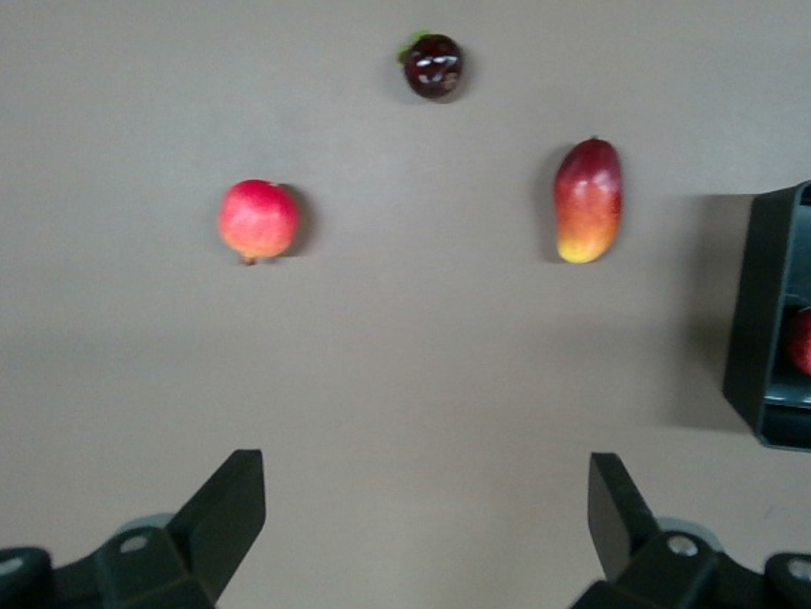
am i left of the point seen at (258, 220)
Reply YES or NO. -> NO
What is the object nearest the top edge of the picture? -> A glossy dark purple fruit with a green top
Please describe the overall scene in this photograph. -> Several fruits or fruit models rest on a plain, light grey surface, spaced well apart. A dark container at the right edge holds another red, rounded item and is partly cut off by the frame. The two black fingers of a gripper extend into view from the bottom corners.
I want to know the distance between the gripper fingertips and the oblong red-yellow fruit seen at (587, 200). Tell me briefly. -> 16.0 inches from the fingertips.
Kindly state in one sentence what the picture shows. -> The picture shows a gripper's view of a few colourful fruits or fruit models on a pale surface, with a dark container at the right side.
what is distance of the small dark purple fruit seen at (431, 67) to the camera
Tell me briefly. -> About 20.7 inches from the camera.
